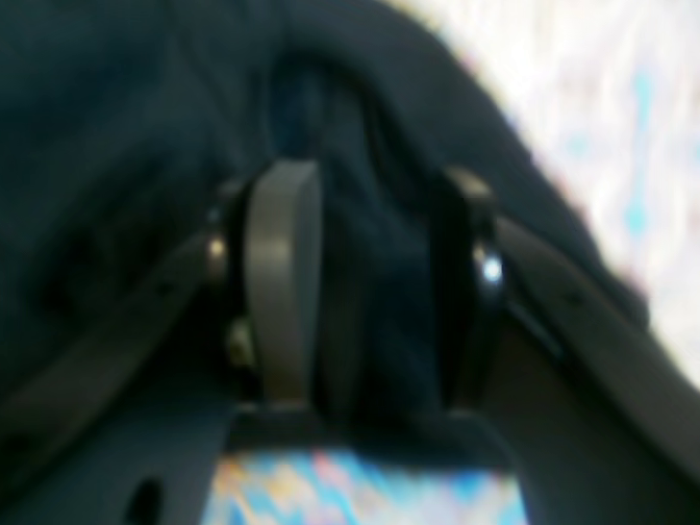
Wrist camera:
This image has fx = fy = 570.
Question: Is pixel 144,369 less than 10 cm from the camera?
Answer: Yes

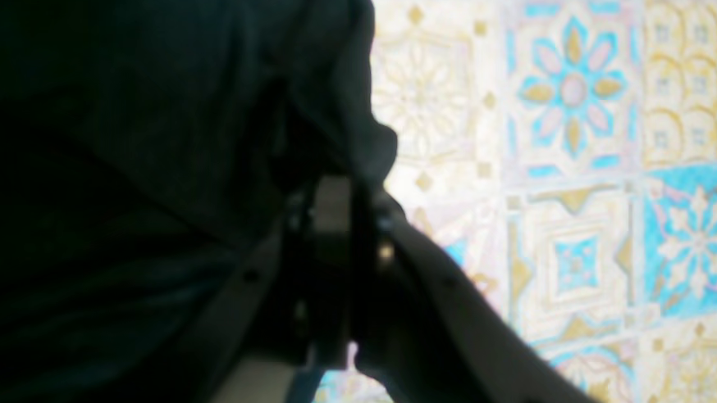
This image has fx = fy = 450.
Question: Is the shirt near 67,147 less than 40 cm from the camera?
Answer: Yes

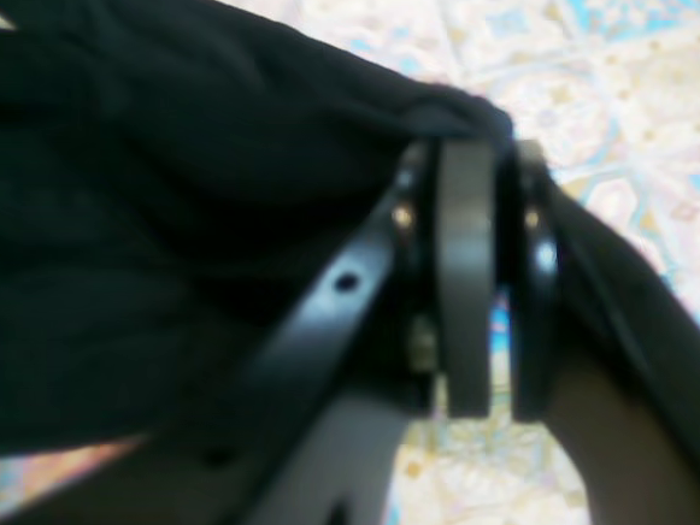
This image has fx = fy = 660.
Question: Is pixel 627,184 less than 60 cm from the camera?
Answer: Yes

